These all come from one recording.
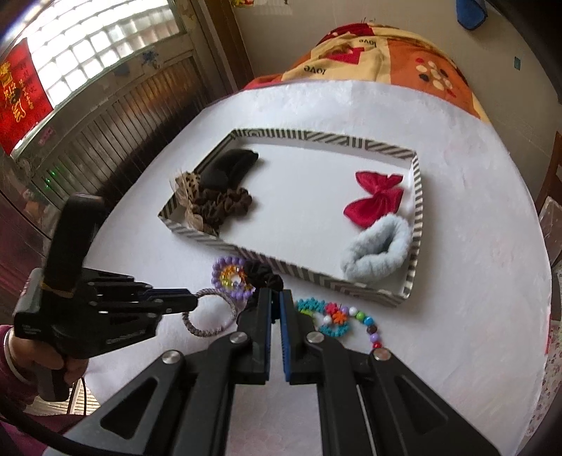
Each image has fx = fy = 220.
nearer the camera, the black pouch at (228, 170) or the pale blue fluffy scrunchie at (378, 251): The pale blue fluffy scrunchie
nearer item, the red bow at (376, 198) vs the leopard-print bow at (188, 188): The red bow
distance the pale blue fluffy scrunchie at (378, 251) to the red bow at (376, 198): 0.09 meters
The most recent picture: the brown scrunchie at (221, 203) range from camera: 0.28 meters
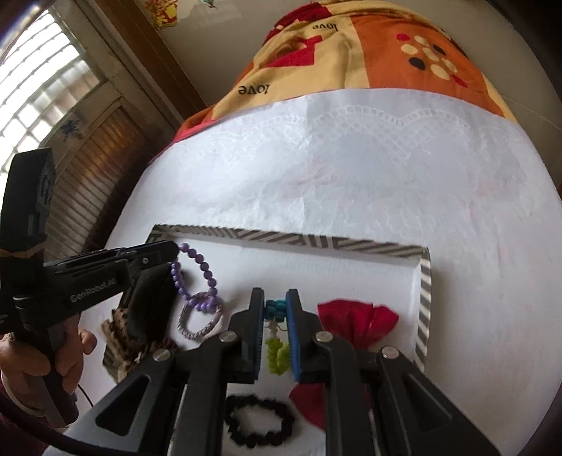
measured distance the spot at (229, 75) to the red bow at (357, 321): 0.70 meters
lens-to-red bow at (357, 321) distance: 0.15 meters
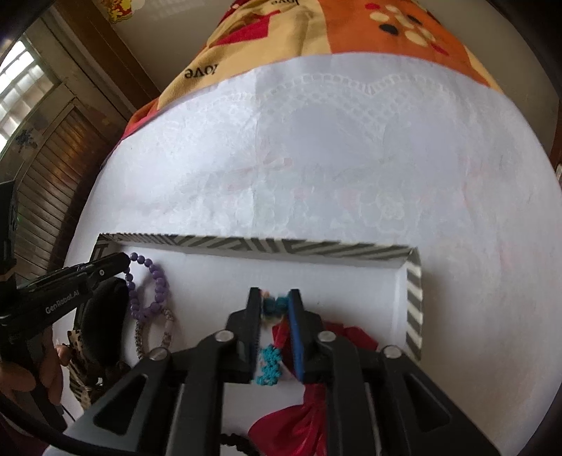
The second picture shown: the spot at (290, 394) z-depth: 0.14 meters
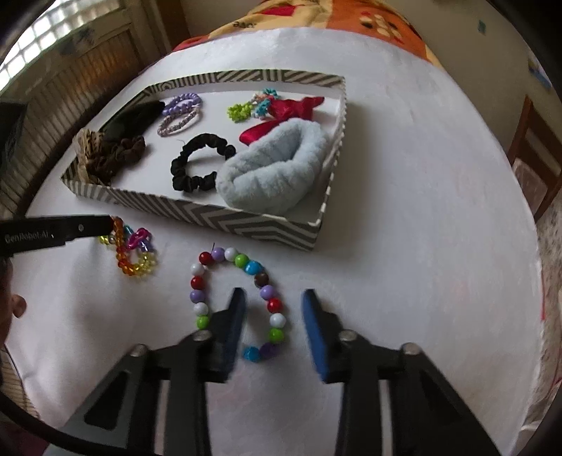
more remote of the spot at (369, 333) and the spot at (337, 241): The spot at (337, 241)
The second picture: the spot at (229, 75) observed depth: 0.51 meters
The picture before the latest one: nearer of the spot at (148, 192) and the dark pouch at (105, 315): The dark pouch at (105, 315)
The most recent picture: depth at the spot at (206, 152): 0.19 meters
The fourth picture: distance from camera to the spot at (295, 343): 0.12 meters
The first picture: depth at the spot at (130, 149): 0.48 meters
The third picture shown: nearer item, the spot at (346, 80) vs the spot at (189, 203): The spot at (346, 80)
